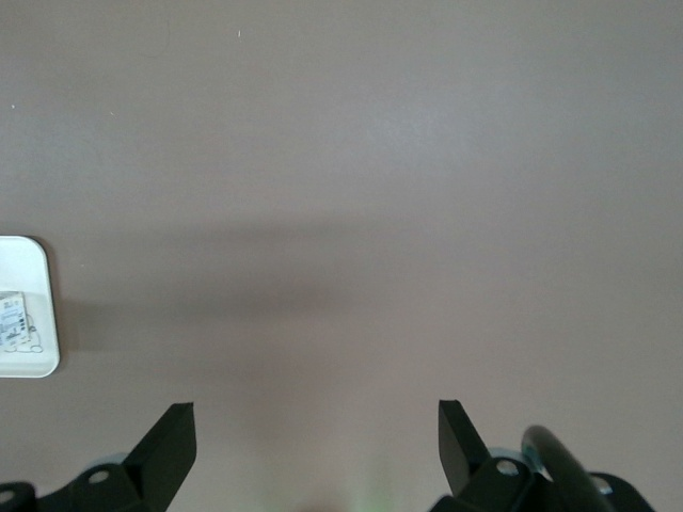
Along the camera's viewing axis, the tray at pixel x=32, y=368 is 0.63 meters out.
Looking through the camera, the surface at x=456, y=460 is about 0.12 meters away.
Along the optical axis, the surface at x=29, y=383 is offset behind the surface at x=170, y=465 by 0.52 meters.
Along the camera's viewing axis, the surface at x=337, y=336 is 0.62 meters out.
The surface at x=102, y=64 lies at roughly 0.55 meters from the camera.
